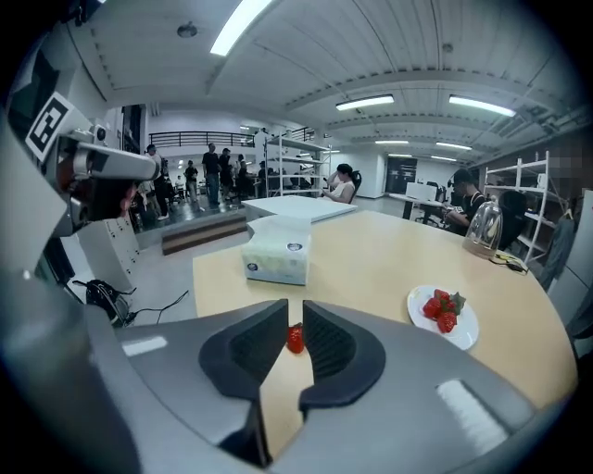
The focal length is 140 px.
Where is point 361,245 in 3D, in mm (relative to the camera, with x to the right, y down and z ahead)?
(211, 47, 425)

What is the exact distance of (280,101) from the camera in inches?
102.00

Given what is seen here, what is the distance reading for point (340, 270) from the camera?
1.017 ft

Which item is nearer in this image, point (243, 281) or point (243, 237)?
point (243, 281)

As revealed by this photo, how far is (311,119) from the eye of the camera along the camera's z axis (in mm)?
3533

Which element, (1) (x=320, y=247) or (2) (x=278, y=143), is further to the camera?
(2) (x=278, y=143)

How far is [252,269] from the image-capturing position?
0.871ft

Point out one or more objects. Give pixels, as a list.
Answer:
- plate [467, 338]

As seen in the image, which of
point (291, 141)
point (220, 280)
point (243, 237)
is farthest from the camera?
point (291, 141)

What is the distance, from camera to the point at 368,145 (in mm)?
4604

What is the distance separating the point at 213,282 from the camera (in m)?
0.261

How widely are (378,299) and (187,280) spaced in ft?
5.795

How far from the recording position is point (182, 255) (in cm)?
173.9

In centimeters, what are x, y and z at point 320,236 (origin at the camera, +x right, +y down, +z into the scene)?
(8.5, 1.9, 49.8)

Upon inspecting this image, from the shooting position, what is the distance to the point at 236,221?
273.9cm

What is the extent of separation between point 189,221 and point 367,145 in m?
6.171

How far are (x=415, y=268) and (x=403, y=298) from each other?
0.134m

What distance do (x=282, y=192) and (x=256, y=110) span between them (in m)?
2.186
